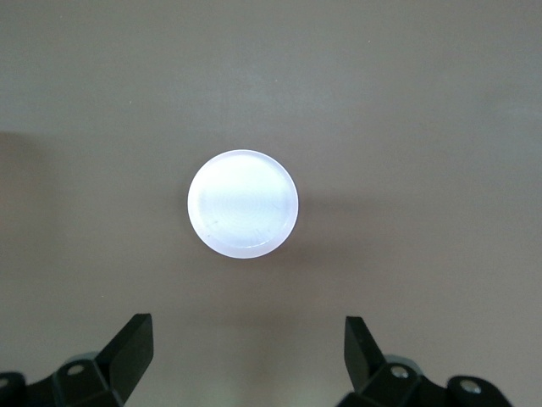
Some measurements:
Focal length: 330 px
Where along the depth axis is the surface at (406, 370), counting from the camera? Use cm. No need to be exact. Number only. 10
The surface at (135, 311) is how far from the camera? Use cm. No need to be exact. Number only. 60
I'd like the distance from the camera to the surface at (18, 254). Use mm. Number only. 581
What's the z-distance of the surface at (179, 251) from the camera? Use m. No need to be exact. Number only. 0.58
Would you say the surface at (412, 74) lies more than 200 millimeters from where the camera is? Yes.
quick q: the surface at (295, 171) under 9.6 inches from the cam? No.
